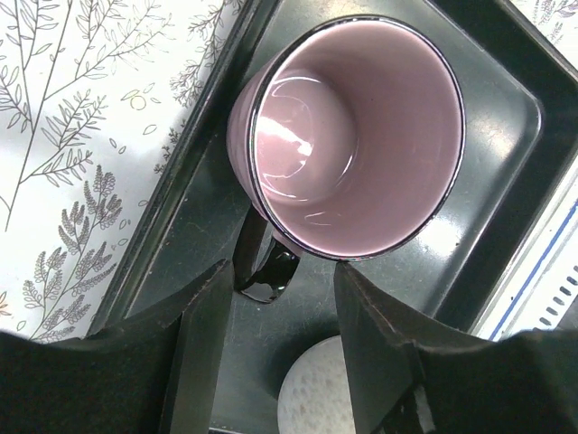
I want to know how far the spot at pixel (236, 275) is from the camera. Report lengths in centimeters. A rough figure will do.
Somewhere near 17 cm.
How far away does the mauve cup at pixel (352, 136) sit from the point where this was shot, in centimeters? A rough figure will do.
Its depth is about 19 cm.
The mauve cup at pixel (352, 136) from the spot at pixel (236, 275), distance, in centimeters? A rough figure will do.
Roughly 10 cm in a straight line.
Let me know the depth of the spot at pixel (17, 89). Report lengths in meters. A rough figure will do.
Looks like 0.16 m.
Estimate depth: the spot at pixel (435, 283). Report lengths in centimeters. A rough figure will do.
27 cm from the camera.
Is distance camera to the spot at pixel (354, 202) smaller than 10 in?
Yes.
